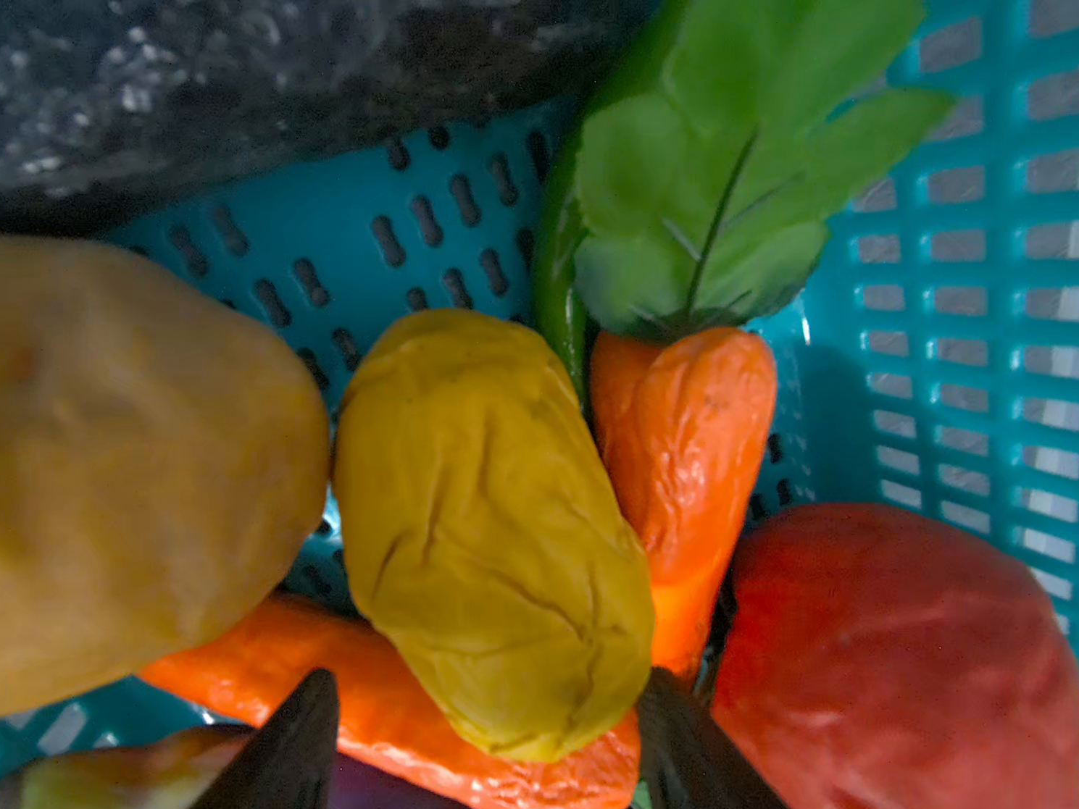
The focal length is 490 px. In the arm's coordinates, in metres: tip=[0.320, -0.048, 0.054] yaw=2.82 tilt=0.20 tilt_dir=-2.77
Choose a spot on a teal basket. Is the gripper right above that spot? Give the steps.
Teal basket: pixel (975, 339)
Spot straight below the gripper: (482, 697)
Error right in the image ~ 0.100 m
Error up in the image ~ 0.061 m
Image right, in the arm's axes = (cos(yaw), sin(yaw)) = (cos(2.82), sin(2.82)) = (-0.949, 0.316)
Image up, in the arm's axes = (-sin(yaw), cos(yaw)) = (-0.316, -0.949)
Move = error right * image right + error up * image up = 0.100 * (-0.949, 0.316) + 0.061 * (-0.316, -0.949) = (-0.114, -0.026) m
New position = tip + move = (0.320, -0.048) + (-0.114, -0.026) = (0.206, -0.074) m
Length of the move = sqrt((-0.114)**2 + (-0.026)**2) = 0.117 m
Lined up (within 0.02 m)? 0.117 >= 0.02, so no
